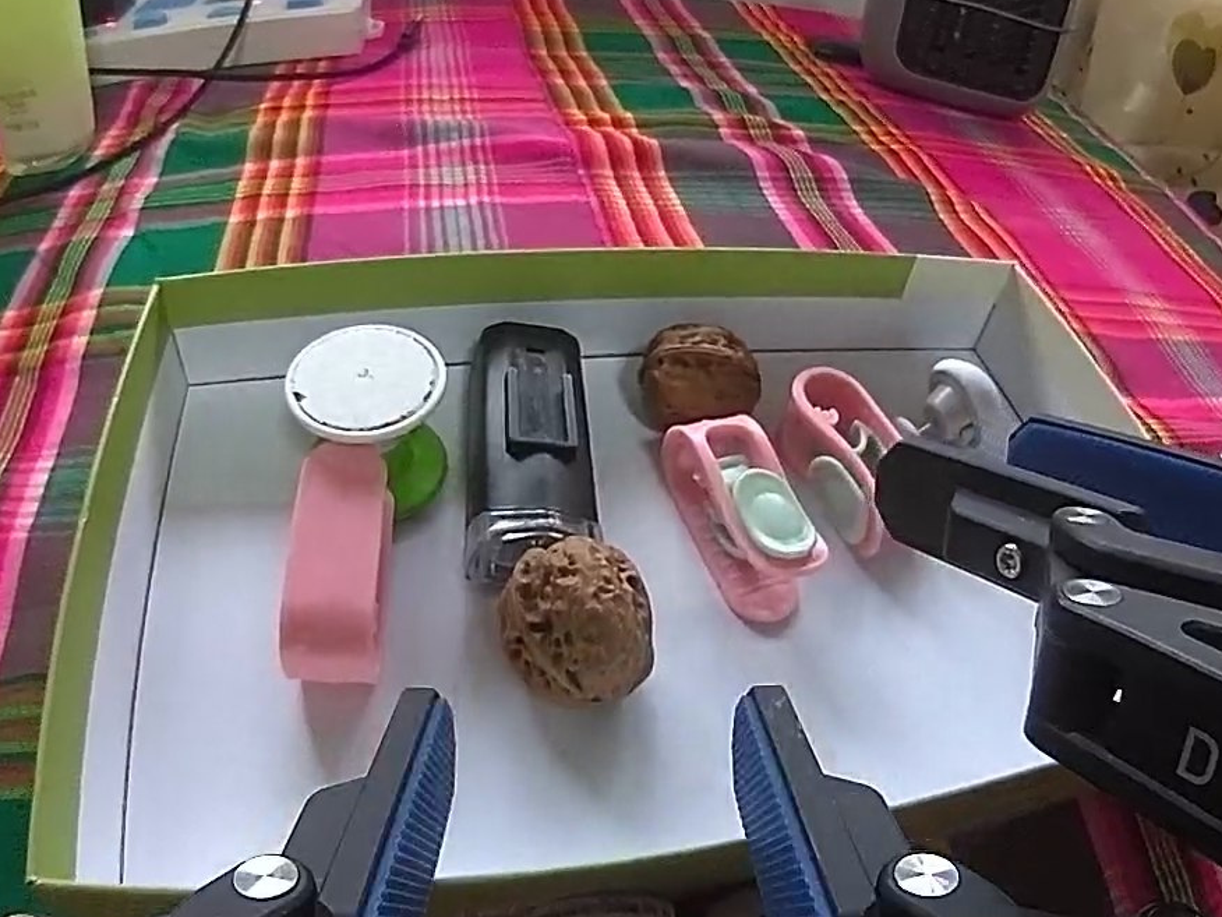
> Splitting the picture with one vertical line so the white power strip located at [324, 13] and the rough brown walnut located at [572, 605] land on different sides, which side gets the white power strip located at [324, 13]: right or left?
Left.
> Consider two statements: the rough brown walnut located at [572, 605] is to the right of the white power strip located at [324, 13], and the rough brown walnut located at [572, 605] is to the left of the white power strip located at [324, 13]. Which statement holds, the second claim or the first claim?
The first claim.
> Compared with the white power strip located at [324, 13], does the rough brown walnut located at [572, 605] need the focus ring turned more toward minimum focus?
Yes.
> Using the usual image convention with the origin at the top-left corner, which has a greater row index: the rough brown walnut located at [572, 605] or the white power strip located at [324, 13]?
The rough brown walnut.
